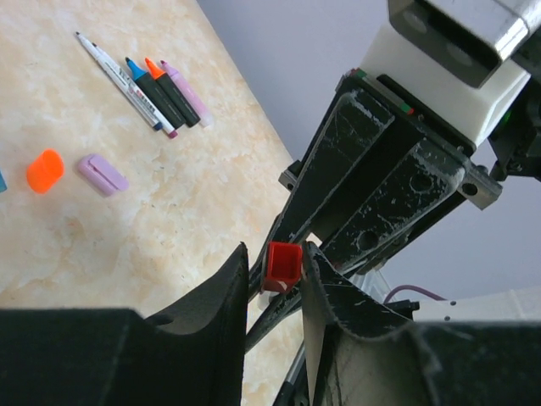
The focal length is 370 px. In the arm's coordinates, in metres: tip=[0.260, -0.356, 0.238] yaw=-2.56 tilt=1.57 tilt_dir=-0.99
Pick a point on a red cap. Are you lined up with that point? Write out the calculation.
Red cap: at (282, 276)
Going straight down, the gripper lands at: (49, 359)
Gap right in the image ≈ -0.003 m
Gap up in the image ≈ -0.015 m, ignoring height (the point only appears above the landing spot because of the viewpoint)
Image right, in the arm's axes = (cos(yaw), sin(yaw)) = (cos(-2.56), sin(-2.56)) = (-0.836, -0.549)
Image up, in the arm's axes = (-sin(yaw), cos(yaw)) = (0.549, -0.836)
Move = gap right × image right + gap up × image up = -0.003 × (-0.836, -0.549) + (-0.015) × (0.549, -0.836) = (-0.006, 0.014) m
Goal = tip + move = (0.260, -0.356) + (-0.006, 0.014) = (0.254, -0.342) m
Distance to move = √((-0.006)² + 0.014²) = 0.015 m
Lined up (within 0.02 m)? 0.015 < 0.02, so yes
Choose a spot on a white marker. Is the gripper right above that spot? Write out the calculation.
White marker: at (119, 77)
Going straight down, the gripper lands at: (49, 359)
Gap right in the image ≈ -0.047 m, ignoring height (the point only appears right of the landing spot because of the viewpoint)
Gap up in the image ≈ 0.291 m
Image right, in the arm's axes = (cos(yaw), sin(yaw)) = (cos(-2.56), sin(-2.56)) = (-0.836, -0.549)
Image up, in the arm's axes = (-sin(yaw), cos(yaw)) = (0.549, -0.836)
Move = gap right × image right + gap up × image up = -0.047 × (-0.836, -0.549) + 0.291 × (0.549, -0.836) = (0.199, -0.217) m
Goal = tip + move = (0.260, -0.356) + (0.199, -0.217) = (0.459, -0.573) m
Distance to move = √(0.199² + (-0.217)²) = 0.294 m
Lined up (within 0.02 m)? 0.294 ≥ 0.02, so no
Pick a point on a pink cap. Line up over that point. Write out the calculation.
Pink cap: at (95, 168)
Going straight down, the gripper lands at: (49, 359)
Gap right in the image ≈ -0.030 m, ignoring height (the point only appears right of the landing spot because of the viewpoint)
Gap up in the image ≈ 0.158 m
Image right, in the arm's axes = (cos(yaw), sin(yaw)) = (cos(-2.56), sin(-2.56)) = (-0.836, -0.549)
Image up, in the arm's axes = (-sin(yaw), cos(yaw)) = (0.549, -0.836)
Move = gap right × image right + gap up × image up = -0.030 × (-0.836, -0.549) + 0.158 × (0.549, -0.836) = (0.112, -0.116) m
Goal = tip + move = (0.260, -0.356) + (0.112, -0.116) = (0.372, -0.472) m
Distance to move = √(0.112² + (-0.116)²) = 0.161 m
Lined up to begin with (within 0.02 m)? 0.161 ≥ 0.02, so no
